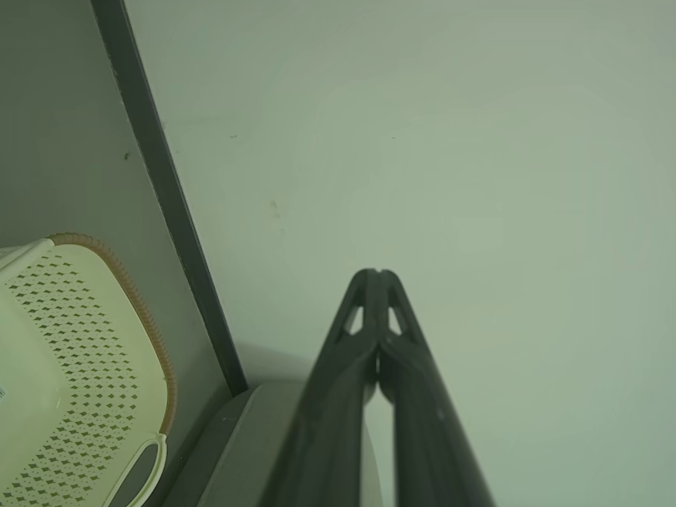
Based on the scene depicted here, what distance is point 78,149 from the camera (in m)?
0.463

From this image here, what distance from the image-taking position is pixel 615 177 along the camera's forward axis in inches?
16.38

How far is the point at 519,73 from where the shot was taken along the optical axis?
0.410 metres

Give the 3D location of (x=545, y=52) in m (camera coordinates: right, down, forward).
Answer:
(0.207, -0.202, 0.396)

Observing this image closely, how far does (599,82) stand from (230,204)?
1.492 ft

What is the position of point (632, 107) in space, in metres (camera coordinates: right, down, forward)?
(0.297, -0.149, 0.389)

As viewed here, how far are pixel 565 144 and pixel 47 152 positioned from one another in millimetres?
532

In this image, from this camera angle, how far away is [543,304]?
48.7 centimetres

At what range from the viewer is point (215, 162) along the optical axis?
0.549 metres

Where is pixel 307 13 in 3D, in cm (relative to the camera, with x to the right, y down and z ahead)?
(-3.2, -25.9, 45.1)

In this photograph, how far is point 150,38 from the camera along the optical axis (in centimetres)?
51.3

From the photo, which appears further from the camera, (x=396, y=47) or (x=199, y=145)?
(x=199, y=145)

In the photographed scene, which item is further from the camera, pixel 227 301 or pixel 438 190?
pixel 227 301

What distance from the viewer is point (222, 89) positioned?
510 millimetres

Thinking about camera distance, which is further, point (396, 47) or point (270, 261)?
point (270, 261)

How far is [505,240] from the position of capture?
0.475 metres

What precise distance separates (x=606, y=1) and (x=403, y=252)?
0.330 metres

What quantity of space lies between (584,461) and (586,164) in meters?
0.433

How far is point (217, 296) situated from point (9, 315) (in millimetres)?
282

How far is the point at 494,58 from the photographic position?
413 millimetres

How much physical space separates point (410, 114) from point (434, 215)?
0.120 meters
